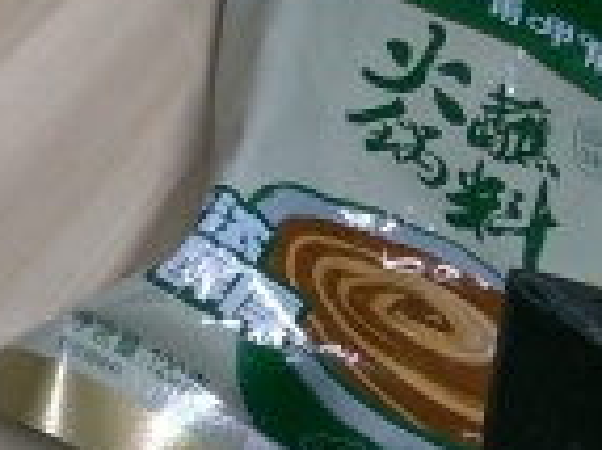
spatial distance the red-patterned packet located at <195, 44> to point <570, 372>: Not found
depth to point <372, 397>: 15cm
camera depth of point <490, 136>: 20cm
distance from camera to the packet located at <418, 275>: 17cm
